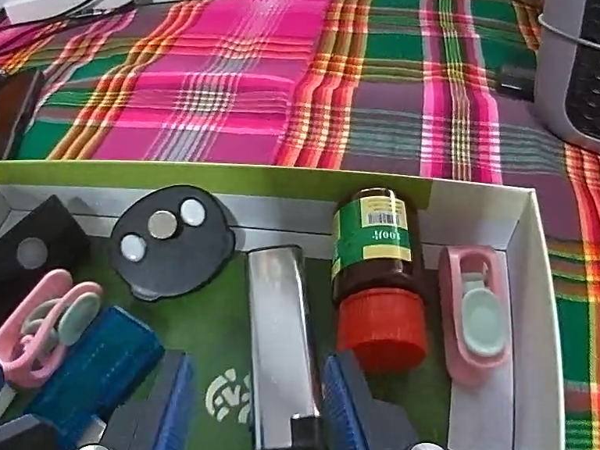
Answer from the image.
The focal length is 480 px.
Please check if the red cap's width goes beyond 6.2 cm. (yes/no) no
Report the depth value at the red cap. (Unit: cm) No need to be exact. 13 cm
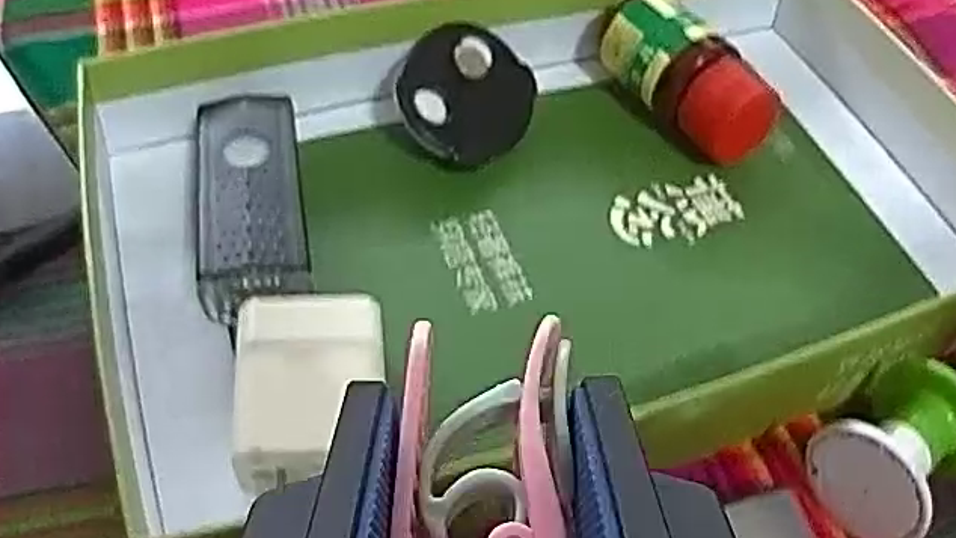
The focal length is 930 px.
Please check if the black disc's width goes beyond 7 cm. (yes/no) no
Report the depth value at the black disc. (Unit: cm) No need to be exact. 26 cm
